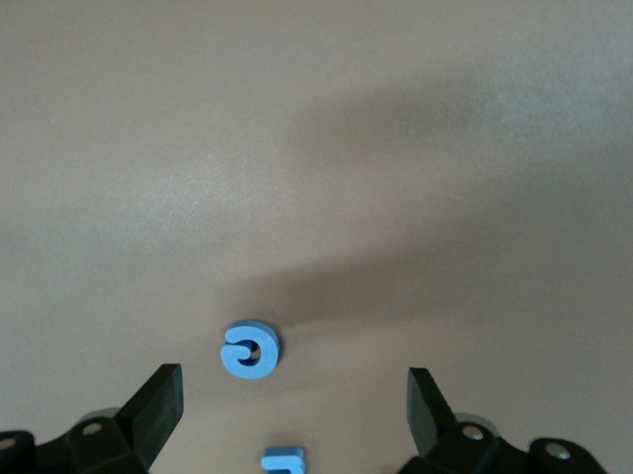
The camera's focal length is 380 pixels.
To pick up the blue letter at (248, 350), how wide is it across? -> 3.4 cm.
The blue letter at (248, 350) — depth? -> 21.1 cm.
